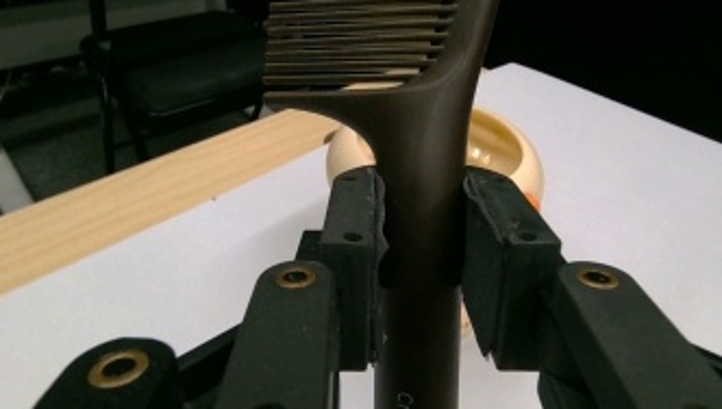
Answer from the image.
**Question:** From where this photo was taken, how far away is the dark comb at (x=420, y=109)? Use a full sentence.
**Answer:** In camera coordinates, the dark comb at (x=420, y=109) has a depth of 91 mm.

